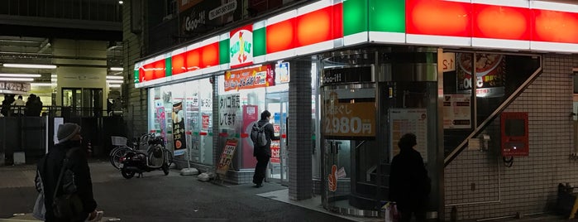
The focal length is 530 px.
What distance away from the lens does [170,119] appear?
56.7ft

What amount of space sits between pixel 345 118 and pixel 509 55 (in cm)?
298

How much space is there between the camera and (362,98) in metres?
8.69

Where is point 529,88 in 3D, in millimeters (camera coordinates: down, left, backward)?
(-385, -4077, -8914)

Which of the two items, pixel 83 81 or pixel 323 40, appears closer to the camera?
pixel 323 40

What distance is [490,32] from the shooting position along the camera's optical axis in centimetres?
840

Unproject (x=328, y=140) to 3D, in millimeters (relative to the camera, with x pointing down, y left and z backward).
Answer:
(520, -703, -9320)

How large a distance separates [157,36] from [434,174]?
13028 millimetres

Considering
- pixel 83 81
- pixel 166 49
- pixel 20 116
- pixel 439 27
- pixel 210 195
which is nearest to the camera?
pixel 439 27

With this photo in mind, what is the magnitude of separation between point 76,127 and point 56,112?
60.3 ft

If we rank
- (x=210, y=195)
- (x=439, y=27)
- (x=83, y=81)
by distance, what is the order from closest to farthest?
(x=439, y=27) → (x=210, y=195) → (x=83, y=81)

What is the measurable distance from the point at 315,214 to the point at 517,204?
11.2 feet

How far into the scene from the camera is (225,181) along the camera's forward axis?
13242 millimetres

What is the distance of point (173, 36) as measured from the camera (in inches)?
616

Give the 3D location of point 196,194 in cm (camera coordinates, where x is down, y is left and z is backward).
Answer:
(181, 201, -1143)

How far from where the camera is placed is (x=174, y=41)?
55.8 ft

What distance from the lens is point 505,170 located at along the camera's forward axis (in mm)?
8828

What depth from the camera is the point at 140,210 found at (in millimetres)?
9562

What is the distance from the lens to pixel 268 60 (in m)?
10.6

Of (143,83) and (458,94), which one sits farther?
(143,83)

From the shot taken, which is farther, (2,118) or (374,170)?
(2,118)

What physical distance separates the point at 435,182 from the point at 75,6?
20.2 m

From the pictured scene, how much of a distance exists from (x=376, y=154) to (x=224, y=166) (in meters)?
5.18
